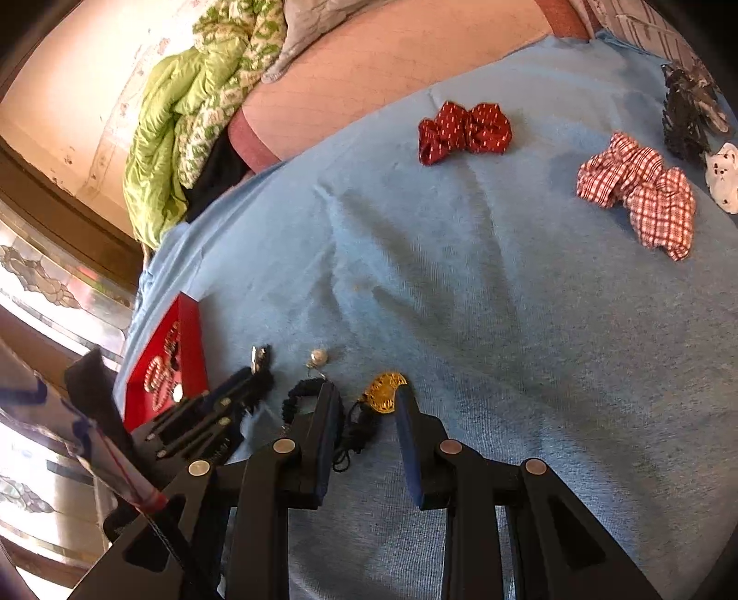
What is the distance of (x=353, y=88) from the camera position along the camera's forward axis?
38.3 centimetres

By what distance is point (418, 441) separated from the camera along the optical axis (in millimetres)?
83

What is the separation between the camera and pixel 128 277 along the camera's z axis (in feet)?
3.084

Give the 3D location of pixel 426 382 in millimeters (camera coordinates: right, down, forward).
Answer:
(33, 34, 147)

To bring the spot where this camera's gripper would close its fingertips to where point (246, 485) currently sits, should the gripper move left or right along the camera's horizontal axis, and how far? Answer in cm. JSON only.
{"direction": "left", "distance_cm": 3.1}

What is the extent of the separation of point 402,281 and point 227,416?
15.0 centimetres

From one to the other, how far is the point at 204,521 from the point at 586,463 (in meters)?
0.139

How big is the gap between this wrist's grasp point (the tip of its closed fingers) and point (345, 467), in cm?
5.4

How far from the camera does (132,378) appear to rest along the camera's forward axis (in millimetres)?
393

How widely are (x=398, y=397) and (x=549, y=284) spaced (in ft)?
0.335

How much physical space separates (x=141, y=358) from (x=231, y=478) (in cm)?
48.8

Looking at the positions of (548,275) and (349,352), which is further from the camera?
(349,352)

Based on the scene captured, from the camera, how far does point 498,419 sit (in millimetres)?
115

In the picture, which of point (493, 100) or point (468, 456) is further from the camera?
point (493, 100)

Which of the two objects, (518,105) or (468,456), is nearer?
(468,456)

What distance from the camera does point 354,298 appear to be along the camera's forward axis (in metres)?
0.207

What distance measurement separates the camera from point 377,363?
171 millimetres

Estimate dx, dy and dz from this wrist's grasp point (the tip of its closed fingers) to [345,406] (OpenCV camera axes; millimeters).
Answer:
(-12, 18, 40)

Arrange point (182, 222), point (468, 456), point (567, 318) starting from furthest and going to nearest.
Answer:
point (182, 222), point (567, 318), point (468, 456)

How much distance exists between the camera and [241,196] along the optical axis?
20.59 inches

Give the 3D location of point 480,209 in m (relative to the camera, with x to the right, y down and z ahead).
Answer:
(0.083, -0.077, 0.178)

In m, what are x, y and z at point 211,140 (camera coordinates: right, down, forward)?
(-0.351, -0.409, 0.487)

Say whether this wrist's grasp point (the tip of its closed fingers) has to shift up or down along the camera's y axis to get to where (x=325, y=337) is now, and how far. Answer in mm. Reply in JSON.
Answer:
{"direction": "up", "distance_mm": 22}

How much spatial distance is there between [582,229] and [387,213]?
15.7 centimetres

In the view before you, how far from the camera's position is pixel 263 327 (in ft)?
0.851

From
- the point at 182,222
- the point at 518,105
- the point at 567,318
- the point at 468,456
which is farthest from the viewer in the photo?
the point at 182,222

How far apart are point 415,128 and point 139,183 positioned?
760 millimetres
